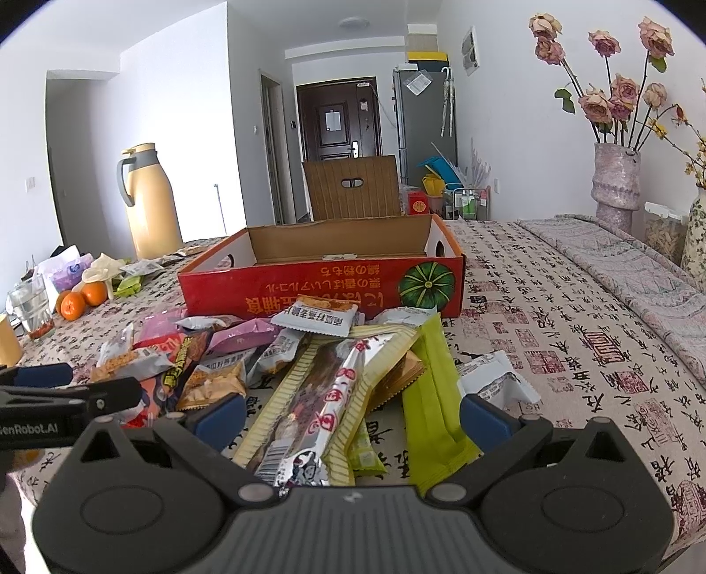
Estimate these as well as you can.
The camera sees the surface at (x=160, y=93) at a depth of 219.8 centimeters.
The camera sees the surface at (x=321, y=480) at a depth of 14.1 centimeters.
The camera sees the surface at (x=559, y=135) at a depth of 93.3 centimeters.
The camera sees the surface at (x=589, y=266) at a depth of 42.9 centimeters.
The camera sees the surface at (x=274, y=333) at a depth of 27.9 centimeters.
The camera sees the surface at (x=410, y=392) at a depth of 21.1 centimeters.
